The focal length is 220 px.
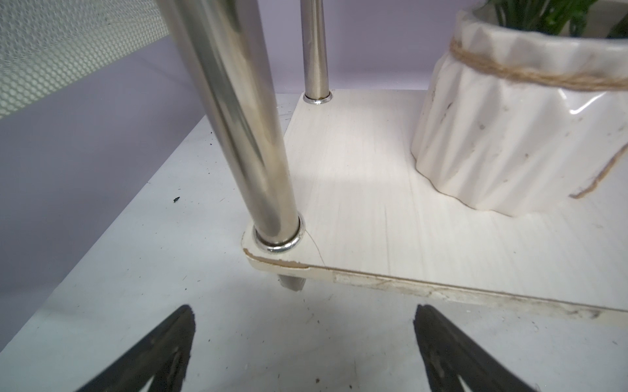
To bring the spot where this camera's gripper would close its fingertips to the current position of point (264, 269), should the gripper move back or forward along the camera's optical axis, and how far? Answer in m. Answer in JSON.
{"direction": "forward", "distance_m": 0.033}

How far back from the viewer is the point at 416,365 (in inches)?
5.38

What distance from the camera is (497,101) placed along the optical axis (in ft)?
0.318

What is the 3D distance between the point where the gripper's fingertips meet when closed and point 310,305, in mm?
75

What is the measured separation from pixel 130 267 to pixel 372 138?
0.782 feet

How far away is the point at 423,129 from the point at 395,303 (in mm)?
117

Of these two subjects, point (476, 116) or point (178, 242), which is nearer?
point (476, 116)

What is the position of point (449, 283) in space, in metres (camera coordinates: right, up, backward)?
(0.066, -0.040, -0.104)

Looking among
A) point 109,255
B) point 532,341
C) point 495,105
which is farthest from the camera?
point 109,255

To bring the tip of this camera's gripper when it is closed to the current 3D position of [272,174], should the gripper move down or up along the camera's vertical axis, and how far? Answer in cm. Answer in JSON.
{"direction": "up", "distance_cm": 5.8}

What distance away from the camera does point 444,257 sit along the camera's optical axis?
0.113 m

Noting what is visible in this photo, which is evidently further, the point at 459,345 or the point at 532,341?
the point at 532,341

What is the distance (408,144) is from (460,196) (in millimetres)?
58

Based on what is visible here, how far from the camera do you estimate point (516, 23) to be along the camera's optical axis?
0.298 feet

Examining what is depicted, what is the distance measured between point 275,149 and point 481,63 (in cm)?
9.9

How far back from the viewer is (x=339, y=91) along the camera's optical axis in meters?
0.242

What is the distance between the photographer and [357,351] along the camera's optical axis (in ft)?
0.473

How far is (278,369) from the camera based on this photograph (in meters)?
0.141

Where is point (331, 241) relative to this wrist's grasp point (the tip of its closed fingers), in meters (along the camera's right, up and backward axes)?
(0.012, 0.025, -0.028)

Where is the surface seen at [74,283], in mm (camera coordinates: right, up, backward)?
(-206, -74, -192)

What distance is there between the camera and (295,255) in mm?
120

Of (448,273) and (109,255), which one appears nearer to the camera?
(448,273)

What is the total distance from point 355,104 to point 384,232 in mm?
143

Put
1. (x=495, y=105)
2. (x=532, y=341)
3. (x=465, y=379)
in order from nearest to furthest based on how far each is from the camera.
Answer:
(x=465, y=379)
(x=495, y=105)
(x=532, y=341)

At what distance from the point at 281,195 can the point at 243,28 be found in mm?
61

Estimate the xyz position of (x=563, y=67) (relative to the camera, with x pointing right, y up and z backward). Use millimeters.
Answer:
(94, 43, -81)

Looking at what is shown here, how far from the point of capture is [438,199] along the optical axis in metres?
0.139
